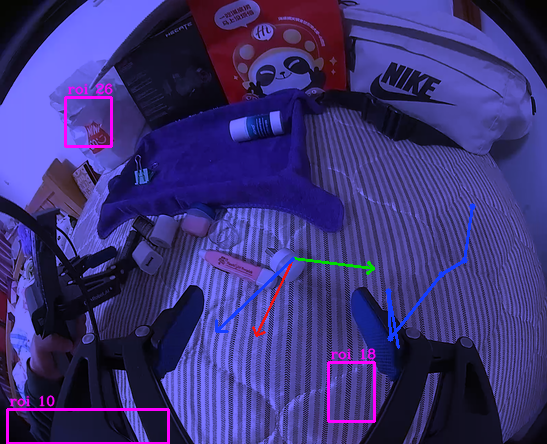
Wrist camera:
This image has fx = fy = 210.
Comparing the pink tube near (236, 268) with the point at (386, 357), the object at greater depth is the pink tube near (236, 268).
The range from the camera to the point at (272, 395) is 13.3 centimetres.
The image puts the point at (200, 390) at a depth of 14.2 centimetres.
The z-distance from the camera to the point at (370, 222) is 19.2 centimetres.
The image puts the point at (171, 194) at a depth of 22.5 centimetres.
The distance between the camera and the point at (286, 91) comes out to 28.7 centimetres.
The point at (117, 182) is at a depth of 29.4 centimetres.
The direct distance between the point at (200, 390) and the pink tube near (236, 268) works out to 12.5 centimetres.
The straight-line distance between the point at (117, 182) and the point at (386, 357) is 42.9 centimetres.
